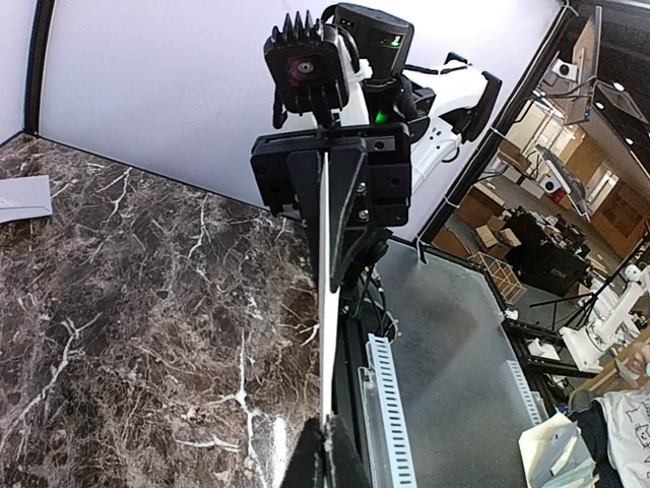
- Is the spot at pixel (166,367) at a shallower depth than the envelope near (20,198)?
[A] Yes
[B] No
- A
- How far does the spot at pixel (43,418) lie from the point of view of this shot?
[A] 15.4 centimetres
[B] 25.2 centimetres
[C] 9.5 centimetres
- B
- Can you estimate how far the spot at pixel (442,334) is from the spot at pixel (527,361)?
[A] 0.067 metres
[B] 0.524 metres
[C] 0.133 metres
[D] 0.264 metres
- D
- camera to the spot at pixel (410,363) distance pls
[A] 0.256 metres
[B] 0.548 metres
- B
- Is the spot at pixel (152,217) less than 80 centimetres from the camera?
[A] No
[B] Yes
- B
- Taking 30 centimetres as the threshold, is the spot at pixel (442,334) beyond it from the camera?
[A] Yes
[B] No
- A
